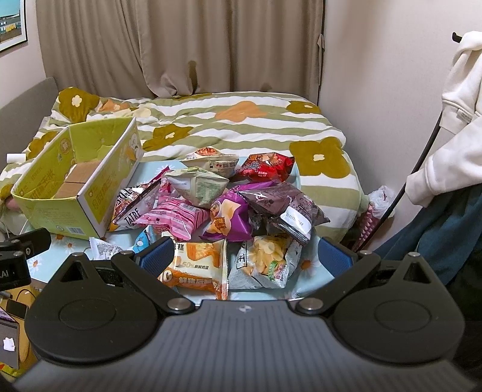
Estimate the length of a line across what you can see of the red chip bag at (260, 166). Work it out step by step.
Actual span ≈ 11.0 cm
Endpoints: (241, 166), (292, 167)
Span in pixels = sqrt((292 - 241)^2 + (167 - 166)^2) = 51 px
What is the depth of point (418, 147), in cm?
63.3
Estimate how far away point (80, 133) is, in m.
0.52
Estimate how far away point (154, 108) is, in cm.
121.6
